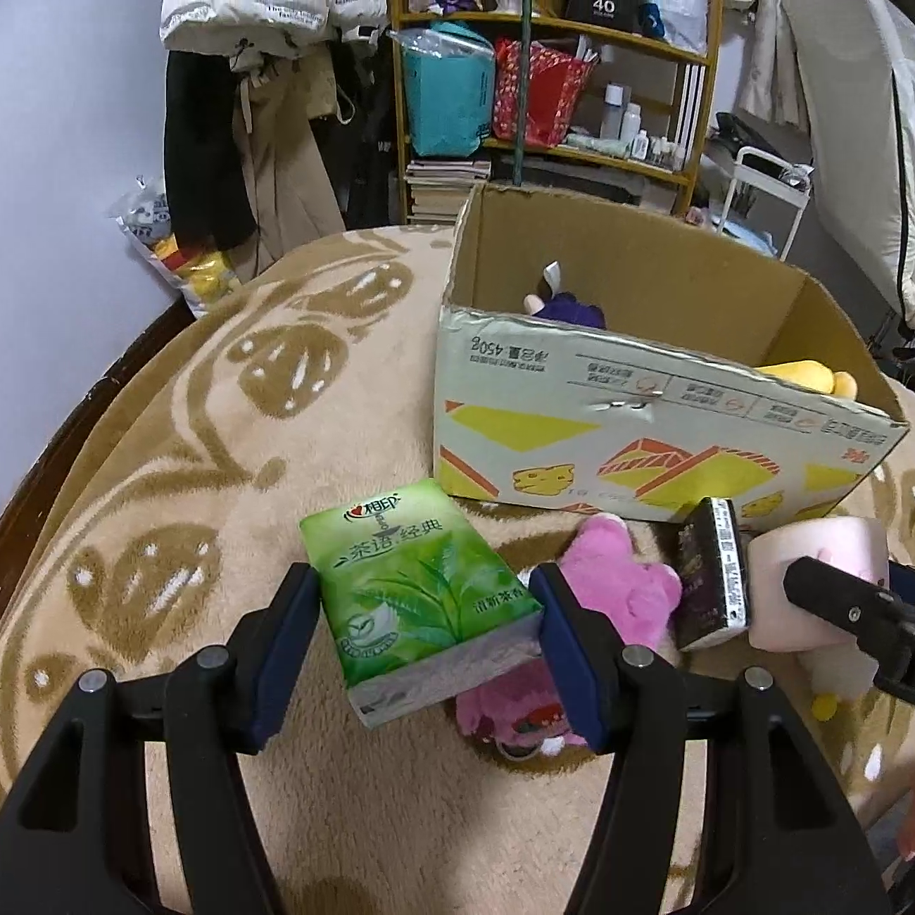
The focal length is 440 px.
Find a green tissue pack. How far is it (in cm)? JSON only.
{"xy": [428, 614], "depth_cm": 10.2}
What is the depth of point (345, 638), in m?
0.099
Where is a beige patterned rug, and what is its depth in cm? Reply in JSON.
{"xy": [291, 405], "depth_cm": 28.0}
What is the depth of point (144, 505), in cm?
23.4
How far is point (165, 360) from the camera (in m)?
0.372
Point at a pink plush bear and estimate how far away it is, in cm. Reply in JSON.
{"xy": [514, 709], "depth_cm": 12.7}
